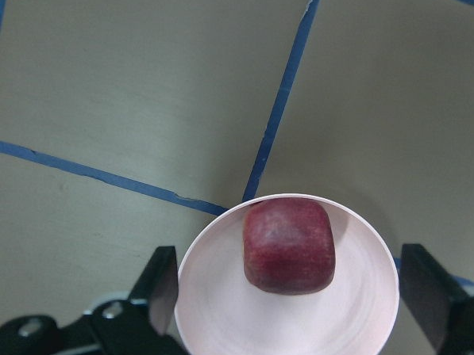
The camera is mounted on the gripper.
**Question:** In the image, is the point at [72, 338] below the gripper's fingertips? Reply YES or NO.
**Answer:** YES.

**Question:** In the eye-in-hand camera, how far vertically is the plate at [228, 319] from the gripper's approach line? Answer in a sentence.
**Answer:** Seen from the wrist camera, the plate sits off the gripper axis vertically, at 0.143 m down.

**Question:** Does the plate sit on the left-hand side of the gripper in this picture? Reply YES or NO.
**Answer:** YES

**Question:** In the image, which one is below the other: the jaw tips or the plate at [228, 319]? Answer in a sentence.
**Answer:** The plate at [228, 319] appears below the jaw tips in the image.

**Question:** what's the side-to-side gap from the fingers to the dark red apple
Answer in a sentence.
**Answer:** The left/right gap between the gripper fingers and the dark red apple measures 0.006 m to the right.

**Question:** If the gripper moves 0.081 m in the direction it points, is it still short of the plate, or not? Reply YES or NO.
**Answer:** YES

